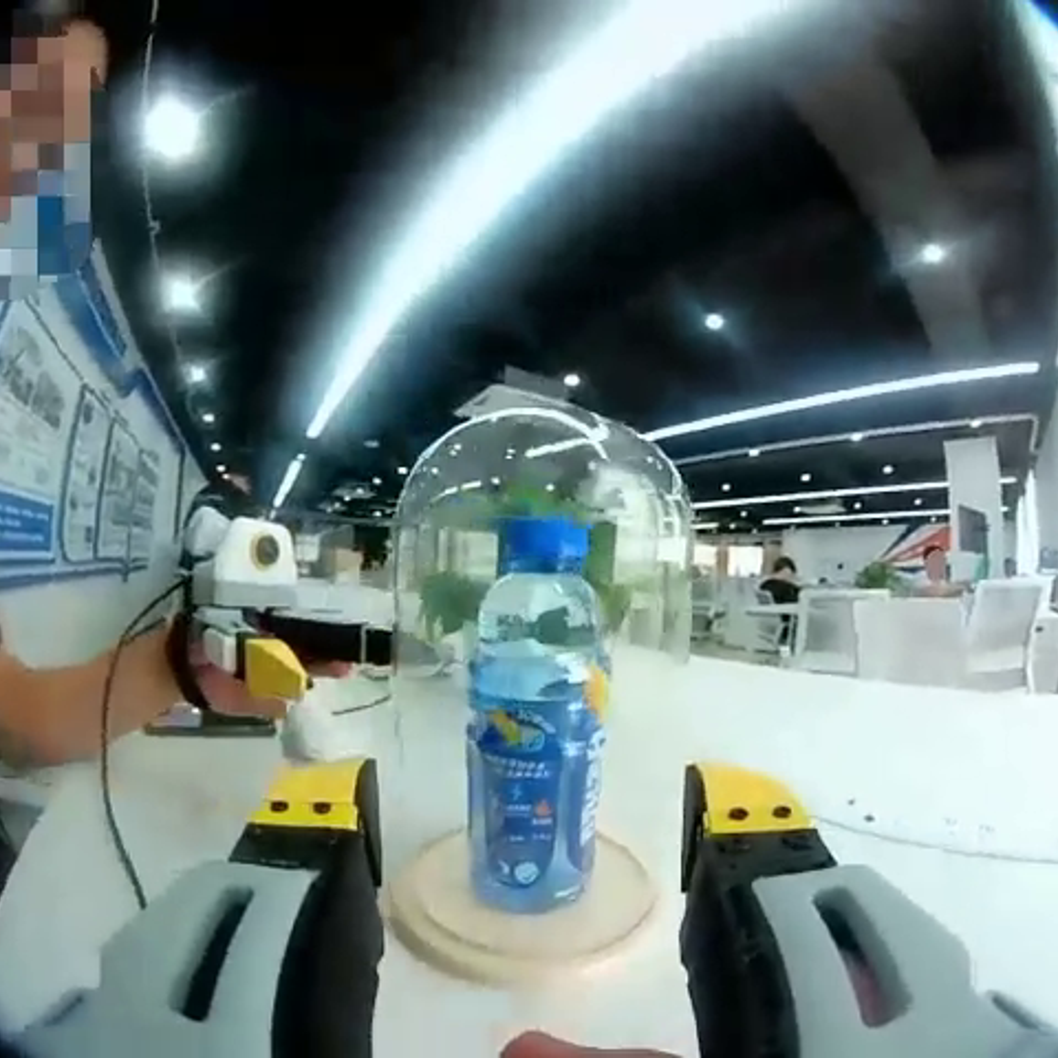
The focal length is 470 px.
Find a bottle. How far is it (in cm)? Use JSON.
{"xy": [538, 693], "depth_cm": 19.8}
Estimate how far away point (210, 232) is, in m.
1.882
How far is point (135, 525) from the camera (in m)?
3.232
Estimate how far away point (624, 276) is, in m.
2.545
